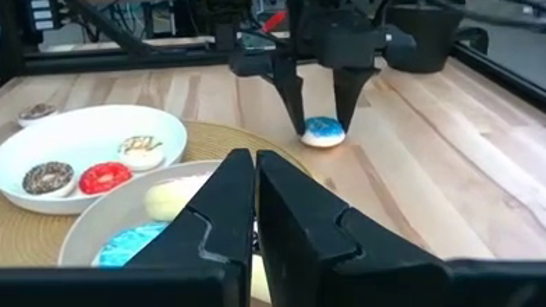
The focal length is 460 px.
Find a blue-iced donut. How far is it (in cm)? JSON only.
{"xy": [323, 134], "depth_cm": 47.3}
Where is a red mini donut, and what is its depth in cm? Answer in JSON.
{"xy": [106, 175], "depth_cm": 40.8}
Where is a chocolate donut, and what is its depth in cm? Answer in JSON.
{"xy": [48, 177], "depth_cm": 41.6}
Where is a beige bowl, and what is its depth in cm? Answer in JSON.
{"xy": [116, 212], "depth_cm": 35.2}
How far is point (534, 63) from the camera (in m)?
3.210
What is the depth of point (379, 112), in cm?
55.2
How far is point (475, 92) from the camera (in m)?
0.587
